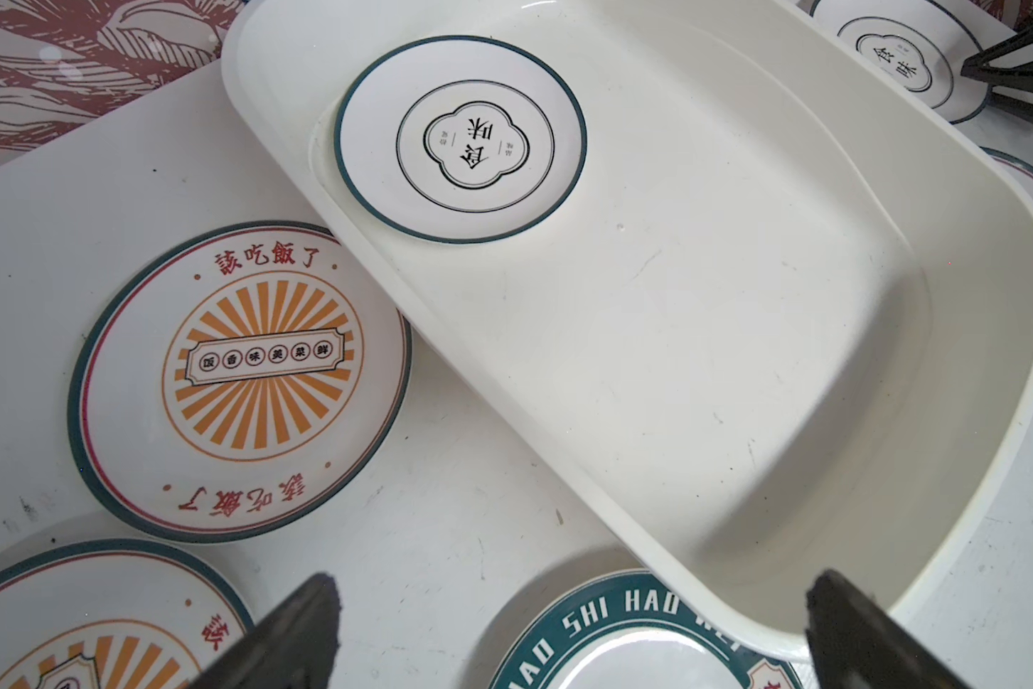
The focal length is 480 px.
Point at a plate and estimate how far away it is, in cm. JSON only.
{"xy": [241, 372], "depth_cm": 28.8}
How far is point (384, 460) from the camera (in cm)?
28.4
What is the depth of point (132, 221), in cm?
32.0
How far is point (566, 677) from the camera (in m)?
0.249
